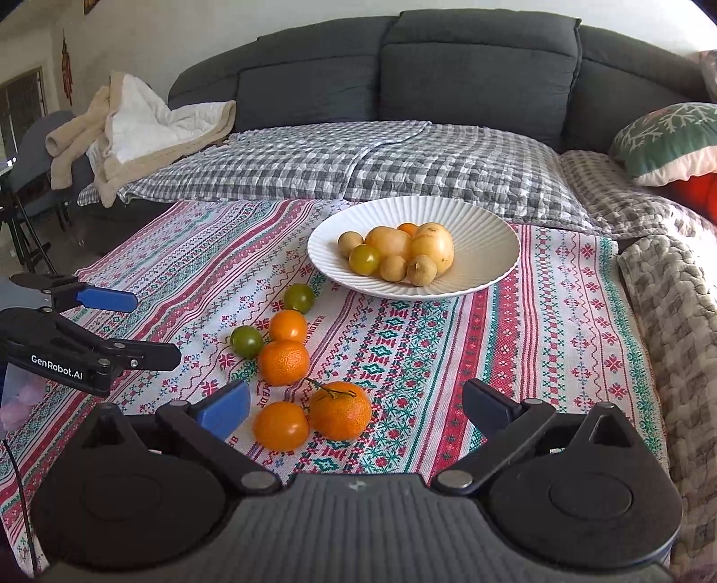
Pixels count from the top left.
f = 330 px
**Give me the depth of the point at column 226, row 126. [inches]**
42.1

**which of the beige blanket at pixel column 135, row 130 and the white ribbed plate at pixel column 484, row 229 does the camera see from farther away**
beige blanket

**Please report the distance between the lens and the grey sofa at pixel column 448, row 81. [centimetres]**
73.8

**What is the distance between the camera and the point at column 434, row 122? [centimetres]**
80.9

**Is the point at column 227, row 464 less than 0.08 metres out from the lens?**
Yes.

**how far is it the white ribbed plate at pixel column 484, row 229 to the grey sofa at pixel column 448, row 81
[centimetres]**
67.0

